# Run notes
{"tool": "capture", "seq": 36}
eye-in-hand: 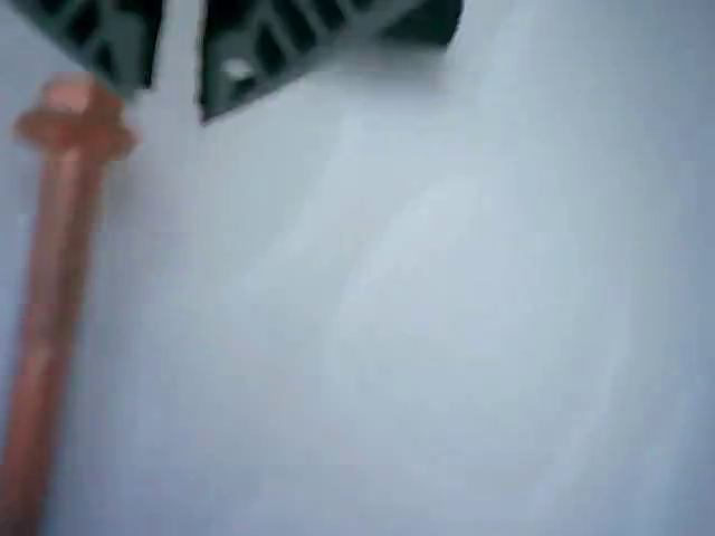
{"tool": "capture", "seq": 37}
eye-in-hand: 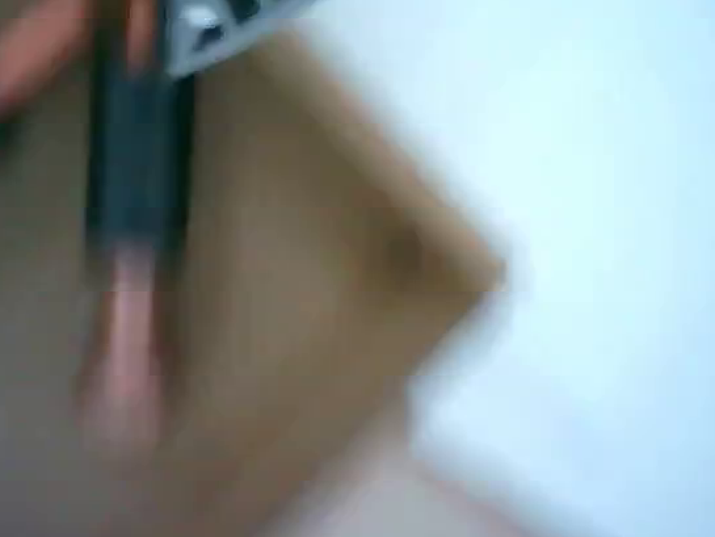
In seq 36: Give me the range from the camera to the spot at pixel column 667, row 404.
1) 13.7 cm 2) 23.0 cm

2)

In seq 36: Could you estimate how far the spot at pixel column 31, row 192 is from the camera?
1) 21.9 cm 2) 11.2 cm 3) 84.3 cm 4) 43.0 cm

1)

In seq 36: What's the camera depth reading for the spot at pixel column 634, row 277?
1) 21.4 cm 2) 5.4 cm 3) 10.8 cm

1)

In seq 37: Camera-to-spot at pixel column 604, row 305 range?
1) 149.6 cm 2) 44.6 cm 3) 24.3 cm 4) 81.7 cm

3)

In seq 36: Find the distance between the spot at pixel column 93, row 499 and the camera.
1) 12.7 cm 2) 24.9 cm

2)

